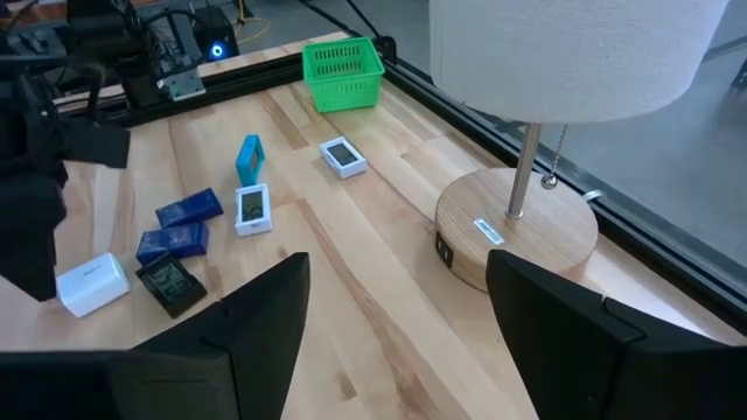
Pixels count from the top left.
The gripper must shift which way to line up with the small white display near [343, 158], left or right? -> left
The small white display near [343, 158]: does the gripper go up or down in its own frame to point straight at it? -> down
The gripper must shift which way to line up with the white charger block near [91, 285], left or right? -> left
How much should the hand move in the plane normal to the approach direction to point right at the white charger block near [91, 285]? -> left: 251 mm; down: 120 mm
